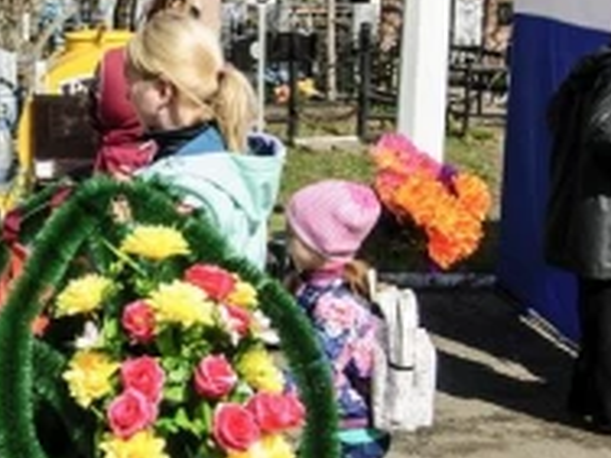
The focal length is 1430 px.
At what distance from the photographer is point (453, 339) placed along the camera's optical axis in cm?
767

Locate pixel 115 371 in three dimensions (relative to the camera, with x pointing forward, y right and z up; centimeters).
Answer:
(278, -37, -28)

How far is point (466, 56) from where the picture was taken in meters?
16.7

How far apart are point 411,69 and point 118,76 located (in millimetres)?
3773

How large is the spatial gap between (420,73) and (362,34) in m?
5.34

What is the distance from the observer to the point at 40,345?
2.89 metres

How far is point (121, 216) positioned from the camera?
2943 millimetres

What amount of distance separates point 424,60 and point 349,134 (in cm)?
579

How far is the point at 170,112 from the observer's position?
3.30 metres

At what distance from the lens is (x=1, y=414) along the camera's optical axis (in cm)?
280

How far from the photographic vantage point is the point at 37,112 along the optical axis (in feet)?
26.5

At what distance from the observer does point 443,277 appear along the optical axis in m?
8.83

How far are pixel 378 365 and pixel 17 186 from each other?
480cm

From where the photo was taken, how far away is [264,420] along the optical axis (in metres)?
2.81

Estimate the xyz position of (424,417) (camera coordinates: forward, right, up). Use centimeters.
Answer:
(349, 28, -46)

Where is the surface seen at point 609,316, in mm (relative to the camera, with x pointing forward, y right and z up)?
(6032, 1231, -362)
